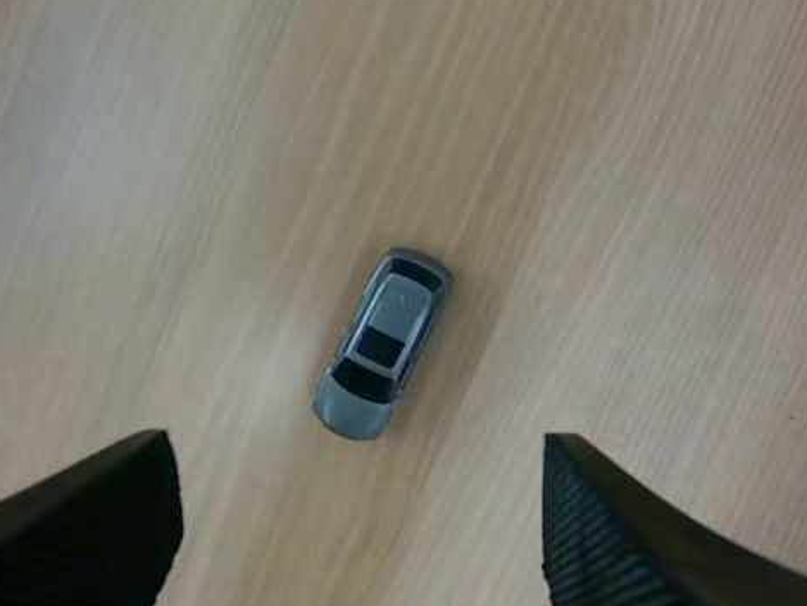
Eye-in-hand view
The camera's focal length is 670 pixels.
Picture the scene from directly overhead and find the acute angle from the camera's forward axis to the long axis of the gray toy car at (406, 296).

21°

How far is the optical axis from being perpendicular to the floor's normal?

80°

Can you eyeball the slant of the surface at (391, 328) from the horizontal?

5°

